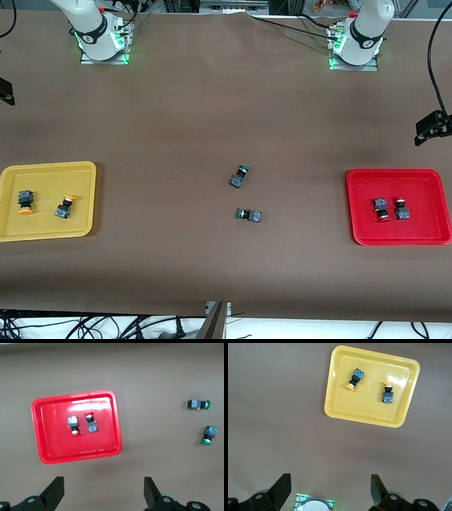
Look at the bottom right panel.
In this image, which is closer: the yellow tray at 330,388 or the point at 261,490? The yellow tray at 330,388 is nearer.
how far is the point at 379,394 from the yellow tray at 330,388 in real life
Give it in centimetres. About 20.1 cm.
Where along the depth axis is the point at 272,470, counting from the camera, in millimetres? About 653 mm from the camera.
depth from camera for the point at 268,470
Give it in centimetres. Estimated at 65.3 cm.
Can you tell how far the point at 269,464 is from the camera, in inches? Roughly 25.3 in from the viewpoint.
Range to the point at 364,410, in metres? About 0.576 m from the camera.
